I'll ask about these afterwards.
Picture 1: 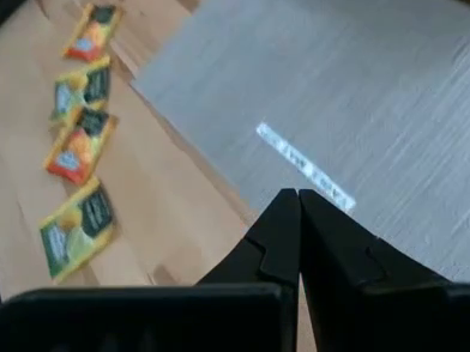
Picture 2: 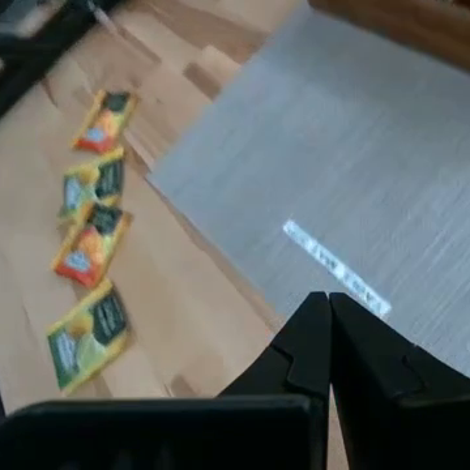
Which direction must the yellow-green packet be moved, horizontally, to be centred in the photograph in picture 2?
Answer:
right
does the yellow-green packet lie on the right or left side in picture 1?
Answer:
left
